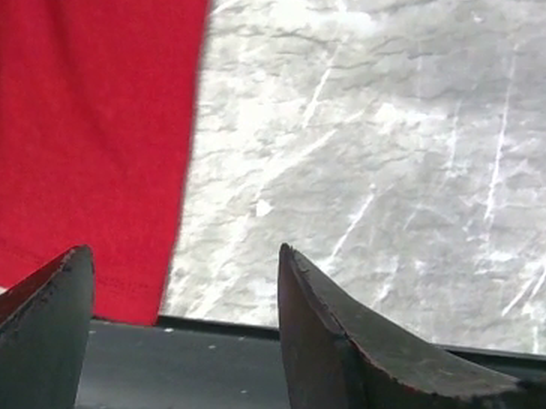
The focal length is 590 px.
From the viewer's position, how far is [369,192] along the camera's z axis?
313mm

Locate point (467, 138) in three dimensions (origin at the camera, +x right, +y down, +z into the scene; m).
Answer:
(0.095, -0.033, 0.302)

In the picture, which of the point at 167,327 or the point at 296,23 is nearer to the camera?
the point at 296,23

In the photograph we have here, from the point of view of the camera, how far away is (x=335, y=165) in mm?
308

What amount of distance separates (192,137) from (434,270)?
0.487 ft

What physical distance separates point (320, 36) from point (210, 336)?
17.9cm

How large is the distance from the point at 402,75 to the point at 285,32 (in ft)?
0.197

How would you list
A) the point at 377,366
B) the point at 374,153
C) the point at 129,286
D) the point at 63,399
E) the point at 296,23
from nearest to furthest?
1. the point at 377,366
2. the point at 63,399
3. the point at 296,23
4. the point at 374,153
5. the point at 129,286

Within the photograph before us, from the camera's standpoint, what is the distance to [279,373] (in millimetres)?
354

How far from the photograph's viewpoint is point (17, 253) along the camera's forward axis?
323 millimetres

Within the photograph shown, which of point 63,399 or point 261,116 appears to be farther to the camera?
point 261,116

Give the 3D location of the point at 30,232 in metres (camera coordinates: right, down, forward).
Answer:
(-0.136, 0.016, 0.318)

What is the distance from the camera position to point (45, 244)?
32.0cm

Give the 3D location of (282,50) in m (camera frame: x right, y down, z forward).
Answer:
(0.004, -0.075, 0.285)

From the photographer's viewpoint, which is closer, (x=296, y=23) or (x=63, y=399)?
(x=63, y=399)

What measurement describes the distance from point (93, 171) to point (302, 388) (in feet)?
0.729

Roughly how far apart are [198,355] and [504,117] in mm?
211

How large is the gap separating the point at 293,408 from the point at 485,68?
0.716ft

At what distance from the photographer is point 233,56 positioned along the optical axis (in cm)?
28.6

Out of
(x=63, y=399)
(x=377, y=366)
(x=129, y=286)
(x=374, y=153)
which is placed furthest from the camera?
(x=129, y=286)

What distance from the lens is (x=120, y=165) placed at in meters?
0.303

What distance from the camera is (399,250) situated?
326mm

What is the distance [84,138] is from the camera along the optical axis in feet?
0.973
